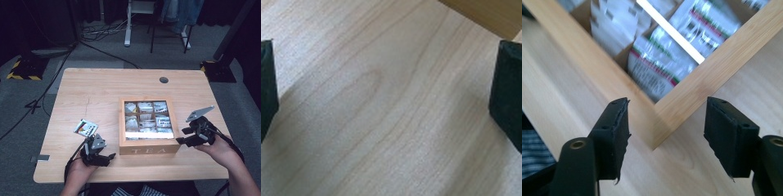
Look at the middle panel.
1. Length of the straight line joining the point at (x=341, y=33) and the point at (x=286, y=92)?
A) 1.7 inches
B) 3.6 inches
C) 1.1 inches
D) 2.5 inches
C
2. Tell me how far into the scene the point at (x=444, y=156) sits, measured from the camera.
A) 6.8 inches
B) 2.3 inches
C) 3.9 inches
C
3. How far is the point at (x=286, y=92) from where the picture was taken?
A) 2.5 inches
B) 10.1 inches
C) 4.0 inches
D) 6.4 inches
C
